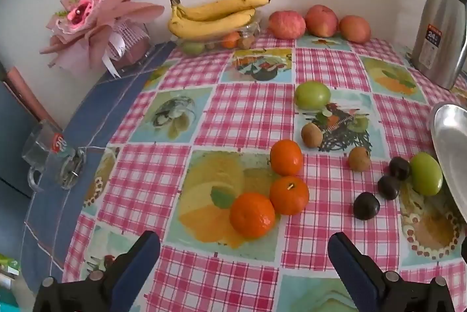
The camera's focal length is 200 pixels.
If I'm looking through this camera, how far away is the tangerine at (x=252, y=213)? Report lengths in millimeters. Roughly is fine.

That's 163 mm.

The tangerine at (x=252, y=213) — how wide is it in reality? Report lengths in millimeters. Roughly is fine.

Something like 39 mm.

